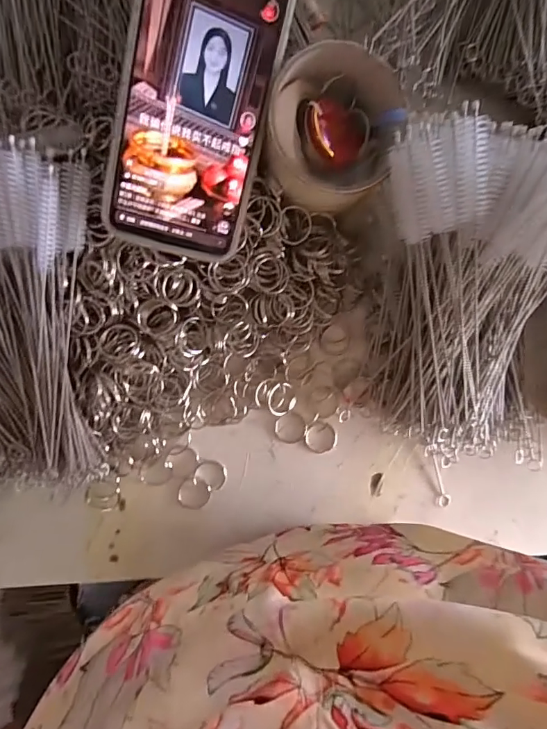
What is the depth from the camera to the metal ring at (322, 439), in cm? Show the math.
Edges: (320, 420), (320, 454)
Real span parallel to the image plane ≈ 2.6 cm
Span in pixels = 454 - 420 = 34 px
Focal length ≈ 450 px
Depth = focal length · real span / span in pixels = 450 · 2.6 / 34 = 34.4 cm
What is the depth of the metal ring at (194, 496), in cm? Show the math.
Edges: (177, 493), (211, 493)
Real span parallel to the image plane ≈ 2.5 cm
Span in pixels = 211 - 177 = 34 px
Depth = focal length · real span / span in pixels = 450 · 2.5 / 34 = 33.1 cm
